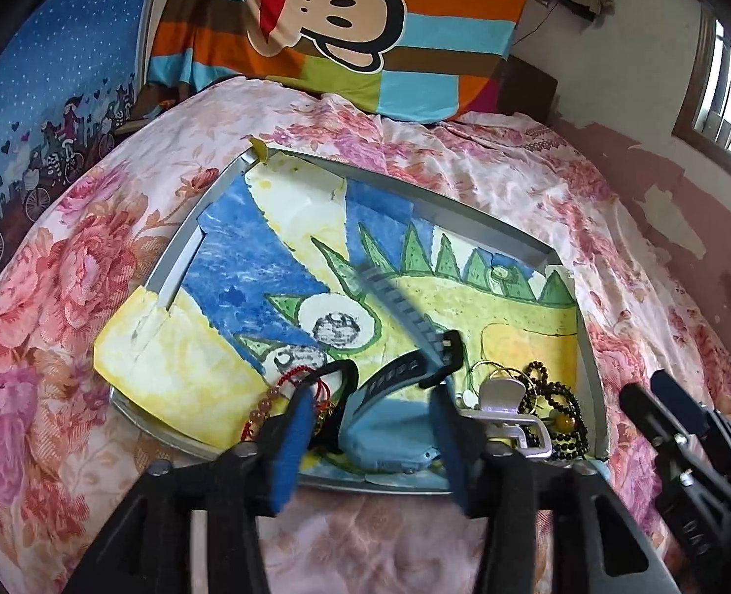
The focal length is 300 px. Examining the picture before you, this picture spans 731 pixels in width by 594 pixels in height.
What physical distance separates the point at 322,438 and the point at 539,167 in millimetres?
1126

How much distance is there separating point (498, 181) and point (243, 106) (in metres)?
0.529

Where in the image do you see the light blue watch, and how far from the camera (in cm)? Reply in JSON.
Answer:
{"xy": [390, 424], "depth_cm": 14.6}

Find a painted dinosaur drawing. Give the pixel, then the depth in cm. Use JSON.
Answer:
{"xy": [258, 287], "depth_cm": 20.5}

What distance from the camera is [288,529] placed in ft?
0.402

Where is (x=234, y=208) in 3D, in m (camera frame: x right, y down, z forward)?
(-0.109, -0.075, 0.230)

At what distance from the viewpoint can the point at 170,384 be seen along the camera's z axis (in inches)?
5.49

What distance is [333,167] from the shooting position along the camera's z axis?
0.271m

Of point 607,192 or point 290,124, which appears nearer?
point 290,124

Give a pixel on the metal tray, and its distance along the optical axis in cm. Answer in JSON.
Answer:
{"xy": [454, 220], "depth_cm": 29.5}

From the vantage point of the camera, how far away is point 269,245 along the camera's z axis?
0.751 feet

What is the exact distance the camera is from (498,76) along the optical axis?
3.188 ft

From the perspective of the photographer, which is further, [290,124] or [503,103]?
[503,103]

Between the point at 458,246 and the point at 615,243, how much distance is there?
2.275ft

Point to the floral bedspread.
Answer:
[71,277]

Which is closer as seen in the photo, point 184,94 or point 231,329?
point 231,329

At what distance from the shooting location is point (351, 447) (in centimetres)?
14.0

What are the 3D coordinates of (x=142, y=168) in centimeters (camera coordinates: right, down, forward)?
(-24.6, -14.6, 24.6)

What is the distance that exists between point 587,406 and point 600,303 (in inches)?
9.19

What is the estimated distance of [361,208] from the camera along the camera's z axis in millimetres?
279

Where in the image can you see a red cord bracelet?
(291,371)

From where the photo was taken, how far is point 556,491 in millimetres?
57

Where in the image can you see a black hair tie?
(345, 371)
